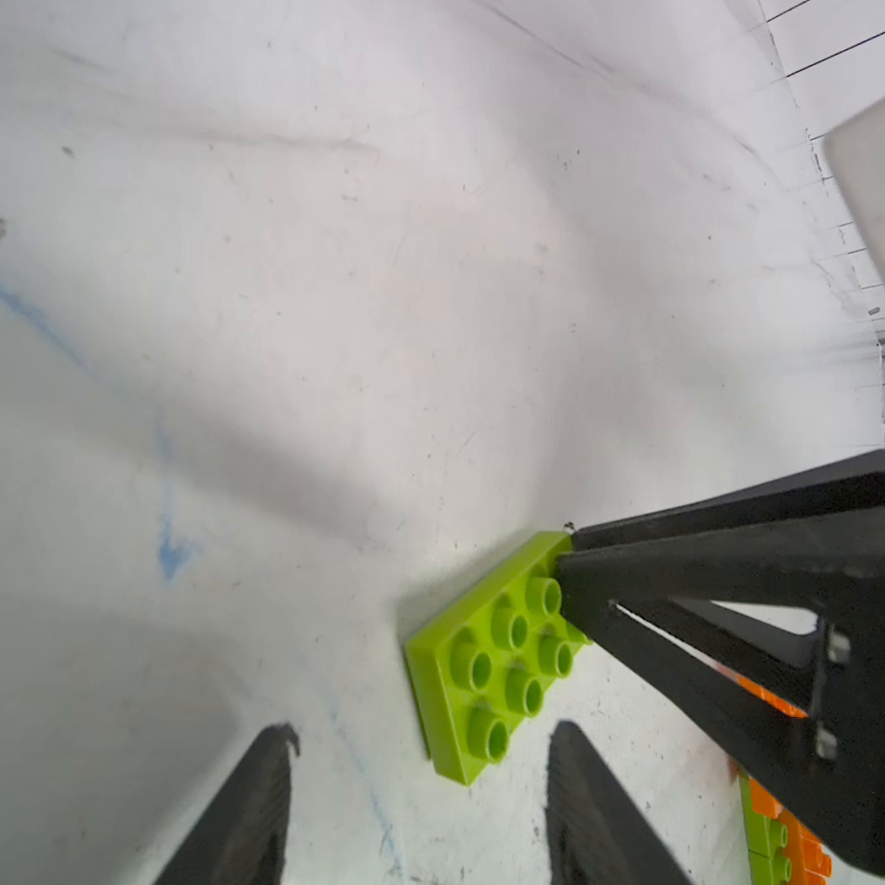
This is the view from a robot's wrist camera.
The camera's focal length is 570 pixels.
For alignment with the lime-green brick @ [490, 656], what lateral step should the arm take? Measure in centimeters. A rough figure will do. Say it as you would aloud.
two centimetres to the right
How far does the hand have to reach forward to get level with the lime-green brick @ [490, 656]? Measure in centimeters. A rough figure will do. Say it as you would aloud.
three centimetres
